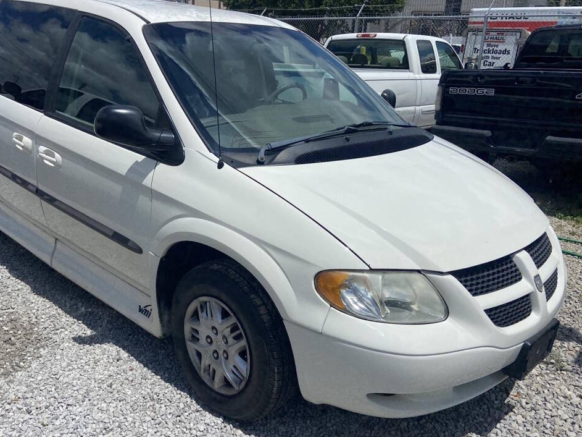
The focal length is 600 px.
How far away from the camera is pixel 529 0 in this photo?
112 ft

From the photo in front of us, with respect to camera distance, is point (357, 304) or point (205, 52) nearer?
point (357, 304)

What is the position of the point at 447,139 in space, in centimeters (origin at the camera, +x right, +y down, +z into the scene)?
(168, -85, 661)

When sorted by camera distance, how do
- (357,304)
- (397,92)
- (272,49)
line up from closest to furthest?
(357,304), (272,49), (397,92)

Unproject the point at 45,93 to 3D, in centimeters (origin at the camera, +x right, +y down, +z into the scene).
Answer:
(-151, -76, 360)

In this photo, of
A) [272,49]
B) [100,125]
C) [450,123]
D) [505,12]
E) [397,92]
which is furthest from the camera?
[505,12]

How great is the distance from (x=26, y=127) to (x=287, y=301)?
221 centimetres

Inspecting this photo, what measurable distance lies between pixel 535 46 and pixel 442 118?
2.36 meters

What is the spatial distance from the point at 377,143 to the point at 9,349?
235 cm

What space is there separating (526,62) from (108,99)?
6.60 meters

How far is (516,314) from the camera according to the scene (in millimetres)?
2641

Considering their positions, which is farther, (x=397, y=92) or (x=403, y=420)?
(x=397, y=92)

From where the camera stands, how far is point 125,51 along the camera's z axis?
3.21 m

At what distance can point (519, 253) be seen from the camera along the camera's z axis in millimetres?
2719

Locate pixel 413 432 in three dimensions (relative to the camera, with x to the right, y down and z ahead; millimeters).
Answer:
(580, 1022, 2914)

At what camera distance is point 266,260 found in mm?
2479

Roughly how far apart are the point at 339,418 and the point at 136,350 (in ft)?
4.03

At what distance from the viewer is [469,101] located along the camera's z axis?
259 inches

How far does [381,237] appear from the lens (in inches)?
96.7

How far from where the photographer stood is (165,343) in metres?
3.49

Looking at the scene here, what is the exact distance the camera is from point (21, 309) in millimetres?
3767

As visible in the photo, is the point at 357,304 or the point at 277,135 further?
the point at 277,135

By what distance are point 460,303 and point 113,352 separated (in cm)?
197
